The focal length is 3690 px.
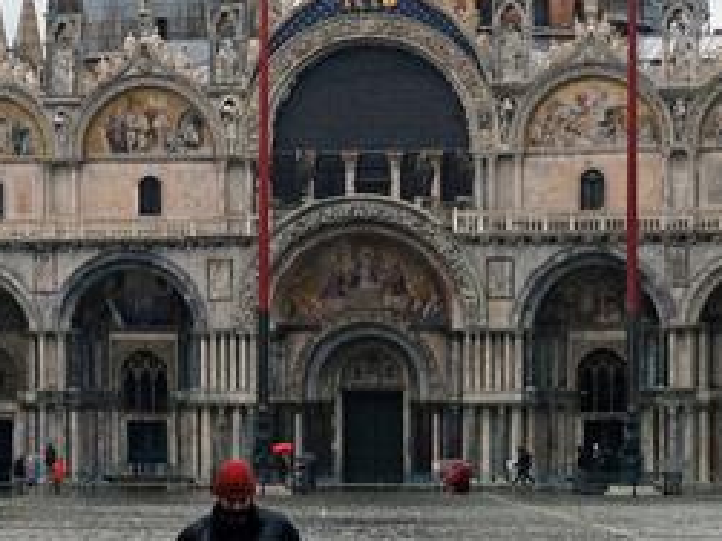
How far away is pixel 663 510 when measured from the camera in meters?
70.2

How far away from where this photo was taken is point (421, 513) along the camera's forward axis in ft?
218

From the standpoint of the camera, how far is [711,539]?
163 feet

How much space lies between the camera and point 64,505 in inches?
2982
